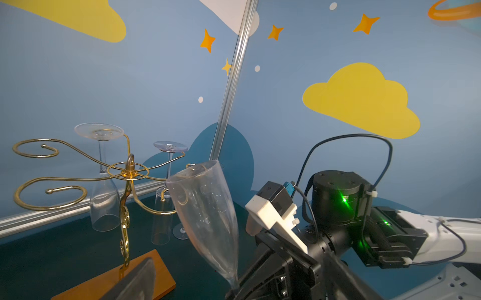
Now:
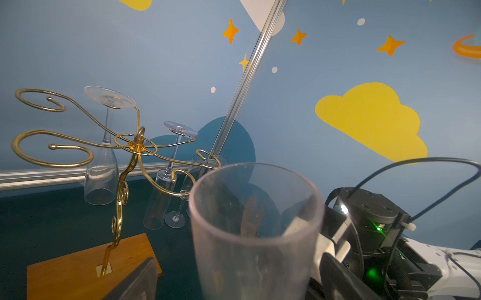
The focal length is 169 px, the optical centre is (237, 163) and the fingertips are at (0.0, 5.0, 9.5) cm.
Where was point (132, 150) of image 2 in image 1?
[125, 177]
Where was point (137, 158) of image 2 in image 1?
[130, 183]
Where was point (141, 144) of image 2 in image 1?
[133, 170]
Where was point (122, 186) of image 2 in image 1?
[124, 211]
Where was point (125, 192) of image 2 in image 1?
[127, 216]
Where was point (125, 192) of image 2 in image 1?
[126, 216]
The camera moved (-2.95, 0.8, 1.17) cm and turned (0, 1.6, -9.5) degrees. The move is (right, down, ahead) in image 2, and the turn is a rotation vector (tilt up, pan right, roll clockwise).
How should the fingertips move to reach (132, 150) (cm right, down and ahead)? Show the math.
In image 1: (125, 177)
Lens distortion: small
With the camera's turn undone = (125, 177) rotated by (0, -1.6, 9.5) degrees = (117, 158)
Shift in x = 117 - 132 = -15 px
Pixels from centre = 117 - 237 = -120 px
Depth = (focal length × move right - pixels from centre × move ahead) / shift = (169 × (-2.95) - (-120) × 1.17) / (-15) = (-498.55 - (-140.4)) / (-15) = -358.15 / (-15) = 23.9 cm
Right of the camera = (x - centre x) × depth / focal length = (132 - 237) × 23.9 / 169 = -14.8 cm
Down from the camera = (y - centre y) × depth / focal length = (150 - 163) × 23.9 / 169 = -1.8 cm
From the fingertips = (right, down, depth) - fingertips = (-14.8, -1.8, 23.9) - (0.0, 5.0, 9.5) = (-14.8, -6.8, 14.4) cm
Between the fingers? no
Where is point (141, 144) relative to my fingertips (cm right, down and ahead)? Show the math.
In image 1: (133, 170)
Lens distortion: small, but non-square pixels can throw off triangulation
Depth by eye ≈ 24.4 cm
Right of the camera ≈ -13.8 cm
Down from the camera ≈ -2.5 cm
From the fingertips = (right, down, depth) - fingertips = (-13.8, -2.5, 24.4) - (0.0, 5.0, 9.5) = (-13.8, -7.5, 14.9) cm
Between the fingers? no
